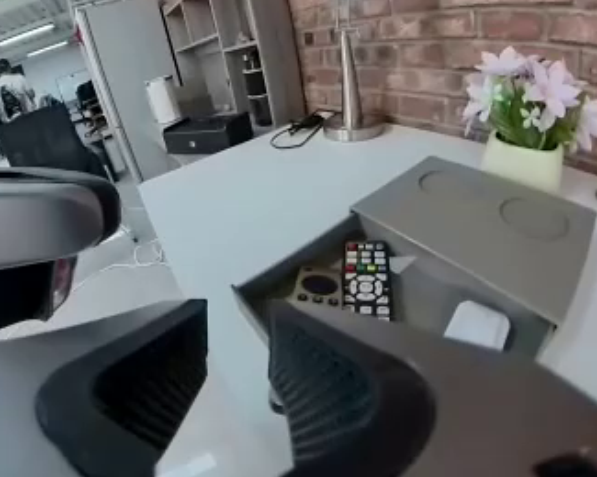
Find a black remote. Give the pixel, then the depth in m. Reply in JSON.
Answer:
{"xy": [364, 277], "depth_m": 0.288}

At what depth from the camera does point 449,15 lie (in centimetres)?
41.2

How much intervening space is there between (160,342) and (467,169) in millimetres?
417

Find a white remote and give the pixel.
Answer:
(478,323)

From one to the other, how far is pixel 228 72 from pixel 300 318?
101.9 centimetres

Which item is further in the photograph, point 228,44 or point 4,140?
point 4,140

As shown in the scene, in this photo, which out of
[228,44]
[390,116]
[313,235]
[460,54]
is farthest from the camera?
[228,44]

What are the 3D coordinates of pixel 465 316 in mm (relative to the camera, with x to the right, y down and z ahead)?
(145, 72, 240)

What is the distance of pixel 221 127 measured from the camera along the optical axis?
26.54 inches

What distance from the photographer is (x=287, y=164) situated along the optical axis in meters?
0.567

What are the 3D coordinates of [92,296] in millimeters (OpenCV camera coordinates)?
(-1093, 378, 1294)

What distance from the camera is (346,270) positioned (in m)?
0.300

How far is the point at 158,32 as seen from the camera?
4.408ft

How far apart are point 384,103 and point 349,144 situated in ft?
0.555

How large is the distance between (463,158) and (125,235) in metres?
1.936

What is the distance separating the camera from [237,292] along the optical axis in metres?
0.269

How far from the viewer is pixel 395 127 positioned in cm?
64.7

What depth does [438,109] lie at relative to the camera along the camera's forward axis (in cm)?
55.7

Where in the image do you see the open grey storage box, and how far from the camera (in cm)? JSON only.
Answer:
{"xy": [485, 219], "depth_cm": 29.1}

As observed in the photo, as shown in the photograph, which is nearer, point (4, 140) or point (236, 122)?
point (236, 122)
